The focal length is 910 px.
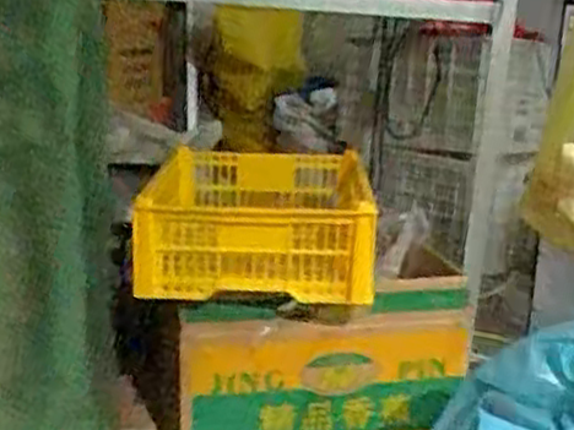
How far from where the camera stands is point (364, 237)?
118.8 cm

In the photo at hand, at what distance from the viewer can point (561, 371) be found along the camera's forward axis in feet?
3.440

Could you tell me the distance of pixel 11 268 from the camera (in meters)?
1.227

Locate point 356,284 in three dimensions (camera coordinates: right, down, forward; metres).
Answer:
(0.091, 0.092, 1.206)

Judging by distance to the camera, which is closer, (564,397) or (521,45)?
(564,397)

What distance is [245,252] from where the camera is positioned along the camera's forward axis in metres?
1.215

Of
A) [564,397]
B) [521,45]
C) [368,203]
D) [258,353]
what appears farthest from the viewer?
[521,45]

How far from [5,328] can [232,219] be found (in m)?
0.346

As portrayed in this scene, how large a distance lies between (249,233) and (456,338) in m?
0.351

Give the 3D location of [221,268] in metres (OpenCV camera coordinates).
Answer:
(-0.090, 0.074, 1.247)

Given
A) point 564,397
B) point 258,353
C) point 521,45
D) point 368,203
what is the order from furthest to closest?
point 521,45
point 258,353
point 368,203
point 564,397

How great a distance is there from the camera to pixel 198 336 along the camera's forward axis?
128.7 cm

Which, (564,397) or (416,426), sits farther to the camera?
(416,426)

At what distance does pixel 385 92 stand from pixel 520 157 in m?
0.462

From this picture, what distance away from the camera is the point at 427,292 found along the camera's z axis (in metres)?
1.317

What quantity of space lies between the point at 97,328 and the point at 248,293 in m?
0.240

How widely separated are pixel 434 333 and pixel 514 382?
0.785 feet

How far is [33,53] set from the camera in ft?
3.855

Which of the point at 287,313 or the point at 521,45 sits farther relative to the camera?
the point at 521,45

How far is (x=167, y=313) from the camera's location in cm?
128.7

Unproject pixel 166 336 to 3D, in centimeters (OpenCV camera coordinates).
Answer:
(-17.4, 17.5, 130.7)

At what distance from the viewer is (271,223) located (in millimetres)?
1210

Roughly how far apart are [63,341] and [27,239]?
150mm
